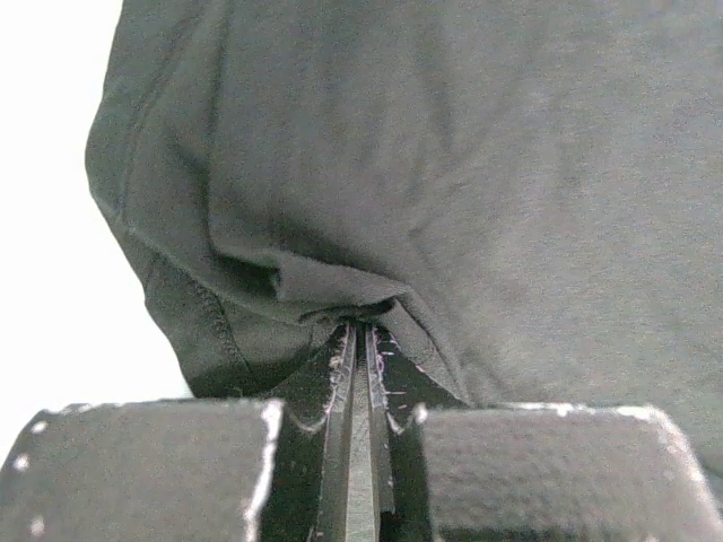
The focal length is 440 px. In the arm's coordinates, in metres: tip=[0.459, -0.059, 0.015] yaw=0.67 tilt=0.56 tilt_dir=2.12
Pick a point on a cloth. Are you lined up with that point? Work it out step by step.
Cloth: pixel (478, 177)
Where the gripper would land: (355, 317)
Gap right in the picture ≈ 0.041 m
Gap up in the picture ≈ 0.048 m
Picture right, in the arm's axes = (cos(yaw), sin(yaw)) = (cos(0.67), sin(0.67)) = (0.784, 0.621)
Picture up, in the arm's axes = (-sin(yaw), cos(yaw)) = (-0.621, 0.784)
Move = gap right × picture right + gap up × picture up = 0.041 × (0.784, 0.621) + 0.048 × (-0.621, 0.784) = (0.002, 0.063) m
Goal = tip + move = (0.459, -0.059) + (0.002, 0.063) = (0.461, 0.004) m
Length of the move = √(0.002² + 0.063²) = 0.063 m
Lined up (within 0.02 m)? 0.063 ≥ 0.02, so no
